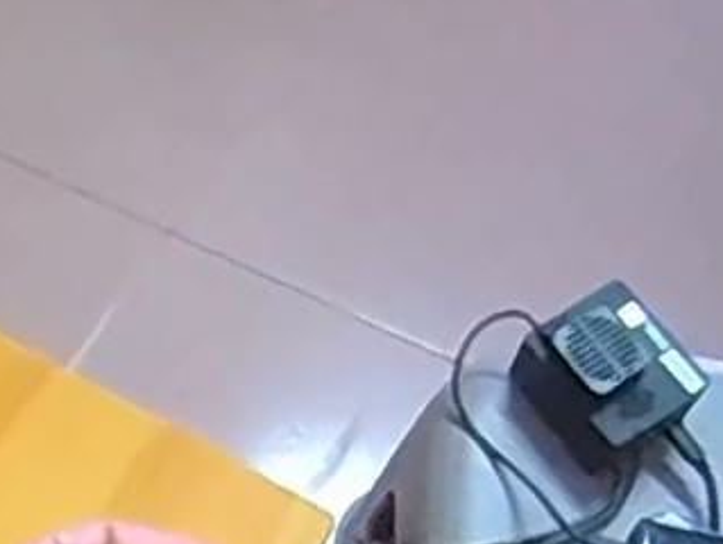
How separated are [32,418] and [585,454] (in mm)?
351

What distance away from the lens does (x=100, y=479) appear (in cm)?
45.5

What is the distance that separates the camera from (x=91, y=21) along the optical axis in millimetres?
1571

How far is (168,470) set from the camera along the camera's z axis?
45.9 cm

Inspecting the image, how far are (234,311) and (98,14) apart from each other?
57.8 cm

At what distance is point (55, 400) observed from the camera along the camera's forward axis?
1.530ft

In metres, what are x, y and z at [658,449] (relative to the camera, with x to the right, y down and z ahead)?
(0.161, 0.096, 0.719)

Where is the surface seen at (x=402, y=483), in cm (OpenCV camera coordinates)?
(2.3, 12.2, 76.1)

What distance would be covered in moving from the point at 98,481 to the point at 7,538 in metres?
0.035

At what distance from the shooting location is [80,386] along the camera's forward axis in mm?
469

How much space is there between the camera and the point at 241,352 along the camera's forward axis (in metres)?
1.182

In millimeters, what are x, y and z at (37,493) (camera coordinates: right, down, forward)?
(-113, 76, 450)

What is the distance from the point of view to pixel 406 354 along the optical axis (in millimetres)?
1128

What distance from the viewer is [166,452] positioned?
0.461 metres

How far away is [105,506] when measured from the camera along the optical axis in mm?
453
